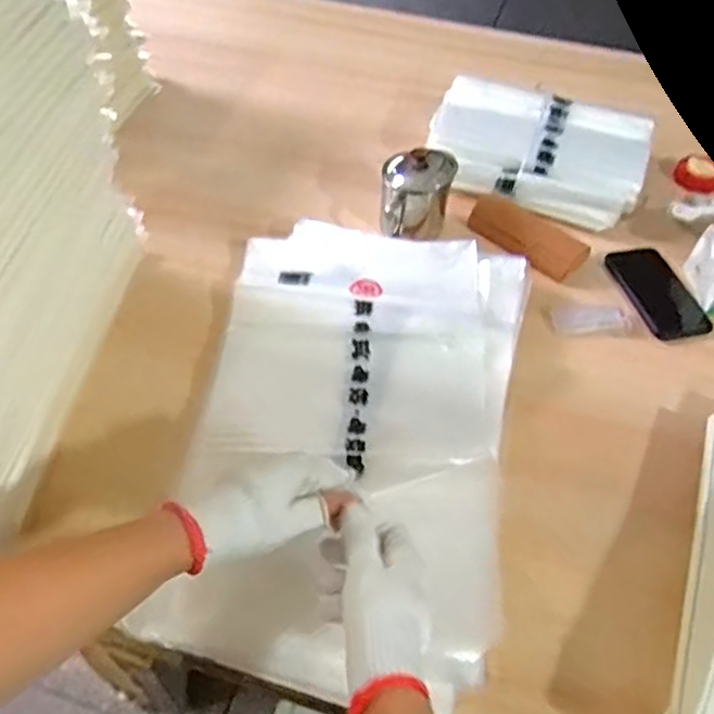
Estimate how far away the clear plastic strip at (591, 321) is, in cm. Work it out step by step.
Opposite edges: (550, 320), (631, 320)
True size ≈ 9.7 cm
Size in pixels = 631 - 550 = 81 px
Focal length ≈ 680 px
Distance = focal length × true size / size in pixels = 680 × 9.7 / 81 = 81.4 cm
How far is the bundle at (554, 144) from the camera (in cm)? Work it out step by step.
Opposite edges: (429, 128), (645, 180)
True size ≈ 32.0 cm
Size in pixels = √((645 - 429)² + (180 - 128)²) = 222 px
Distance = focal length × true size / size in pixels = 680 × 32.0 / 222 = 98.0 cm
